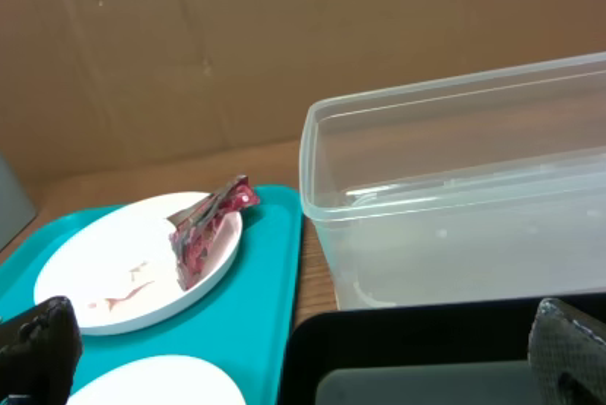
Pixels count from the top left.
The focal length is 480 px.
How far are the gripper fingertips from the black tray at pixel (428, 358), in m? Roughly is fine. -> Right now, the black tray at pixel (428, 358) is 0.23 m from the gripper tips.
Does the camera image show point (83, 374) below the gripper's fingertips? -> Yes.
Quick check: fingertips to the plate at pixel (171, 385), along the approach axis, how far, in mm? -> The gripper's remaining advance to be level with the plate at pixel (171, 385) is 117 mm.
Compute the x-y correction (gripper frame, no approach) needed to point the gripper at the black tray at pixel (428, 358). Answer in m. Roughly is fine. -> To line the gripper up with the black tray at pixel (428, 358) in its own frame, it should move 0.08 m to the right and 0.17 m down.
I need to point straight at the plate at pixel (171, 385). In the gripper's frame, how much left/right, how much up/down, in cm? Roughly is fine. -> Aligning the claw with the plate at pixel (171, 385) in gripper coordinates takes 8 cm to the left and 16 cm down.
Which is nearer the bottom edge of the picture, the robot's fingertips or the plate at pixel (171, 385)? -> The plate at pixel (171, 385) is closer to the bottom edge than the robot's fingertips.
